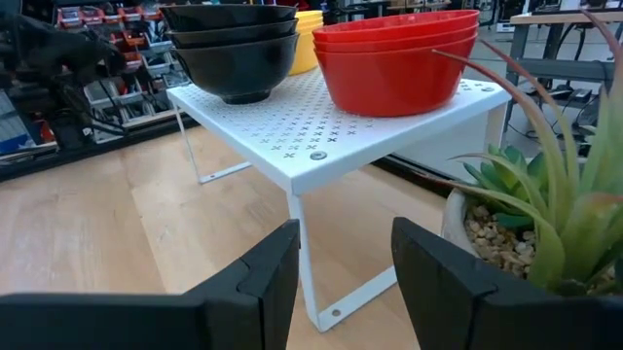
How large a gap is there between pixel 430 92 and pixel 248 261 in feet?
0.614

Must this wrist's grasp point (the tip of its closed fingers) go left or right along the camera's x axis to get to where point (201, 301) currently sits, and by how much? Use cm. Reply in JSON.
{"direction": "left", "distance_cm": 2.3}

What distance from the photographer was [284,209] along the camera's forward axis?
14.99 inches

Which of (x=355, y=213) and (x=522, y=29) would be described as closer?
(x=355, y=213)

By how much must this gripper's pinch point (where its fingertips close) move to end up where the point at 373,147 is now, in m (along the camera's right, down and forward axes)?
(0.026, -0.037, 0.083)

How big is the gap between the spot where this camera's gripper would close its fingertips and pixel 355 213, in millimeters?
255

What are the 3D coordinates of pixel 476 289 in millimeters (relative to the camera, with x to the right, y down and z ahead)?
(31, 21, 60)

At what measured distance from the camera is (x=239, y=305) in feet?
0.160

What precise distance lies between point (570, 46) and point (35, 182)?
130.69 inches

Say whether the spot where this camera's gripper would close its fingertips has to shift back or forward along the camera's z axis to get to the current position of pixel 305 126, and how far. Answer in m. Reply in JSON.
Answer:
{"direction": "forward", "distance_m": 0.120}

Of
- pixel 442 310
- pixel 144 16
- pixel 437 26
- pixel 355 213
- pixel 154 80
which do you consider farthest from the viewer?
pixel 154 80

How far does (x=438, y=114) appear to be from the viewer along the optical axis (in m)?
0.221

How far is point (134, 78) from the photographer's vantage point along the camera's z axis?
6.986ft

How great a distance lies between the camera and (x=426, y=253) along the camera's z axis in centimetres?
7.8

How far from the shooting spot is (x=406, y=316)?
236mm

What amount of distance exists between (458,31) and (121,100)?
96.52 inches

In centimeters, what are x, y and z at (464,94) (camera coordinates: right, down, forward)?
(12.1, -6.6, 25.0)

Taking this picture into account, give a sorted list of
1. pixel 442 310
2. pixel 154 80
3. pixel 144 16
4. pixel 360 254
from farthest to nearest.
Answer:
1. pixel 154 80
2. pixel 144 16
3. pixel 360 254
4. pixel 442 310

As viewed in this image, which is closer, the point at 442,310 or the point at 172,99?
the point at 442,310

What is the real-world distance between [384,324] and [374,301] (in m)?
0.021

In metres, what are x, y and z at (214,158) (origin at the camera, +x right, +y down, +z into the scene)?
(-0.167, -0.032, 0.534)

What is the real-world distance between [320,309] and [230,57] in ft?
0.696

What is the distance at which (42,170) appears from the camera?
1.871ft

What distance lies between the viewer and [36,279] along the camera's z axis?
31.4cm

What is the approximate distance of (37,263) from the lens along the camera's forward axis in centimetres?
33.5

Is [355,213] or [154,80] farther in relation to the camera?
[154,80]

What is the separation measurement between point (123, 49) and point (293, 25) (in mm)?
2255
